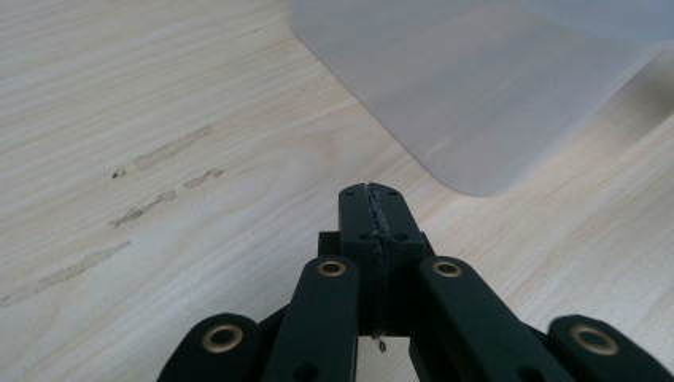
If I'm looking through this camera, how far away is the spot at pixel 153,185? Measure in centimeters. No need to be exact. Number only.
16
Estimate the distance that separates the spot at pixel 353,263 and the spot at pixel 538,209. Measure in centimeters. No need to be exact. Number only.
12
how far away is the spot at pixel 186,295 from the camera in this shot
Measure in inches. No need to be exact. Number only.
5
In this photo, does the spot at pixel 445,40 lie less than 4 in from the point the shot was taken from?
no
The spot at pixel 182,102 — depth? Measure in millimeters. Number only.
181
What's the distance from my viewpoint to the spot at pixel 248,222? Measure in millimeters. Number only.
150
